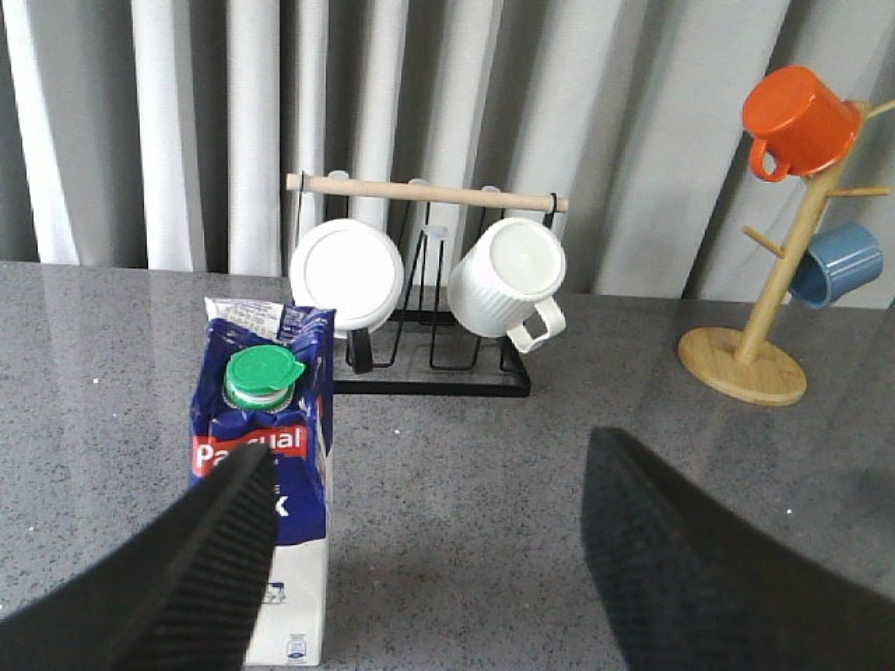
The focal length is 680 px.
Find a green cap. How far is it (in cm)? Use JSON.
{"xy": [262, 371], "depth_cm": 31.1}
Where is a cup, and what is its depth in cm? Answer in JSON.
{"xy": [508, 278], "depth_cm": 55.6}
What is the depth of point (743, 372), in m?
0.730
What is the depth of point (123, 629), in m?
0.065
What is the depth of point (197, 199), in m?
0.718
